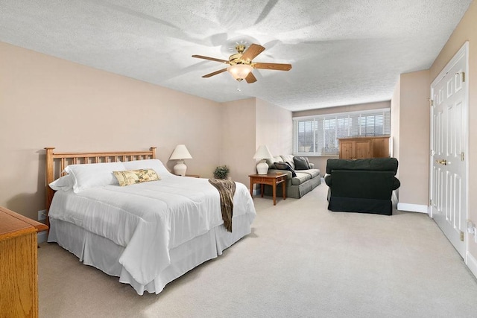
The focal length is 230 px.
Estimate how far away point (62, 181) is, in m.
2.791
